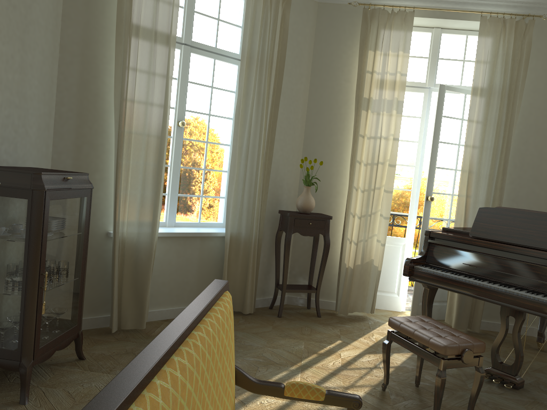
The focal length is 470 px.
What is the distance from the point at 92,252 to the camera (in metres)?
4.09

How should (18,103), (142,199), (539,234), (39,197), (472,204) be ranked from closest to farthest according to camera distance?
(39,197), (18,103), (539,234), (142,199), (472,204)

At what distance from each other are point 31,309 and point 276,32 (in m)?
3.42

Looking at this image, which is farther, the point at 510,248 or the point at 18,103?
the point at 510,248

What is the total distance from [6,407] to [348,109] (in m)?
4.23

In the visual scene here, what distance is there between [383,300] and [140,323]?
2985 mm

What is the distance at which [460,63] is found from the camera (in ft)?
18.2

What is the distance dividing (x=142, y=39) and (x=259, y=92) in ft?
4.14

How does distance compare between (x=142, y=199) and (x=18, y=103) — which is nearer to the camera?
(x=18, y=103)

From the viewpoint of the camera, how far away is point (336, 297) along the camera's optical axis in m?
5.40

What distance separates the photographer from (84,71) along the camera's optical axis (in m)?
3.87

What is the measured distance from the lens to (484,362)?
4.32m

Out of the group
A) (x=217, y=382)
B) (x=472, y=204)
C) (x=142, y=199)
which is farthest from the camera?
(x=472, y=204)

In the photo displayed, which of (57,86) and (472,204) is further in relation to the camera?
(472,204)

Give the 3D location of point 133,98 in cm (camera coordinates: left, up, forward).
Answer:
(117, 89, 397)

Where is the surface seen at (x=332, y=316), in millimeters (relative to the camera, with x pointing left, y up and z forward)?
(-655, -1243, 5261)

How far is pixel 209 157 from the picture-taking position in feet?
16.6

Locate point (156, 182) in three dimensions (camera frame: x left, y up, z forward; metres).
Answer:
(1.02, 0.20, 4.11)

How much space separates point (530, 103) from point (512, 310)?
100 inches

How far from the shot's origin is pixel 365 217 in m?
5.27

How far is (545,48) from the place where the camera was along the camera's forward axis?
5139 millimetres

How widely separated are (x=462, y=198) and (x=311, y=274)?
1.86 metres

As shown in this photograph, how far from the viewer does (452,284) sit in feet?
12.4
